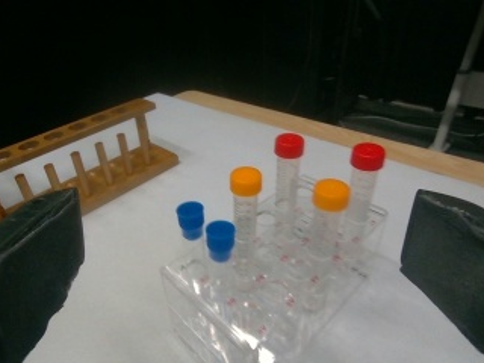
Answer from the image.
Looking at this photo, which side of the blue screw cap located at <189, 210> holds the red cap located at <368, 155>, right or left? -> Right
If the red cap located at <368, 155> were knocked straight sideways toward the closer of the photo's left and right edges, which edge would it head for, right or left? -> Right
